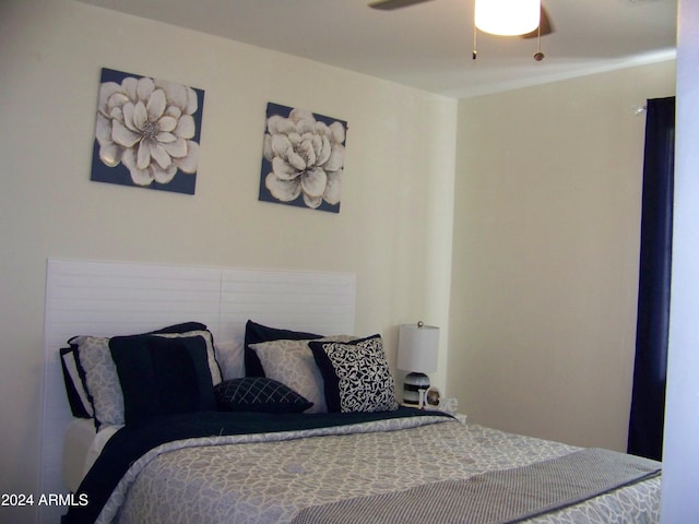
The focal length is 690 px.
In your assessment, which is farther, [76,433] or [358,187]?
[358,187]

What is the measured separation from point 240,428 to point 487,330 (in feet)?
7.53

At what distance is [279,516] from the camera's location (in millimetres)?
1905

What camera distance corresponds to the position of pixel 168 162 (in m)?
3.59

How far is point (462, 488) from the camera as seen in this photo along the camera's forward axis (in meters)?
2.20

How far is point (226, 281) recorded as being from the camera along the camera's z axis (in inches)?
149

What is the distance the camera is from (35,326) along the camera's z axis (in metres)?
3.20

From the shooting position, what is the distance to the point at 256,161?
155 inches

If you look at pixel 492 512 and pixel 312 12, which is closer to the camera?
pixel 492 512

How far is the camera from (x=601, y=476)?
2393mm

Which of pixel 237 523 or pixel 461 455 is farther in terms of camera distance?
pixel 461 455

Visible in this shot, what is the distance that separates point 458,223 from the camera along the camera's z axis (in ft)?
15.8

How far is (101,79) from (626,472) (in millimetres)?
2901

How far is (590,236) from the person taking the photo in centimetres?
403

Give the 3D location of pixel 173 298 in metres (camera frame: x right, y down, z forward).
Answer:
(-0.92, 0.19, 3.59)

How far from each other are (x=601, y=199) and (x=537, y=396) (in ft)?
4.15

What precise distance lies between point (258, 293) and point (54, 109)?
4.66 ft

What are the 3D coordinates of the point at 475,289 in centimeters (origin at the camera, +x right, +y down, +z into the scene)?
(86, 19, 468)

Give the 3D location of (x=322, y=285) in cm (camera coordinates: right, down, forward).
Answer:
(-16, 14, 420)

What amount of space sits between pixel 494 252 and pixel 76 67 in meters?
2.75

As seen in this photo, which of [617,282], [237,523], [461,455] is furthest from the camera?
[617,282]

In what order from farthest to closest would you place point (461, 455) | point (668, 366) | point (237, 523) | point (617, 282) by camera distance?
point (617, 282)
point (461, 455)
point (237, 523)
point (668, 366)

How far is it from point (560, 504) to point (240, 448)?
1.15 m
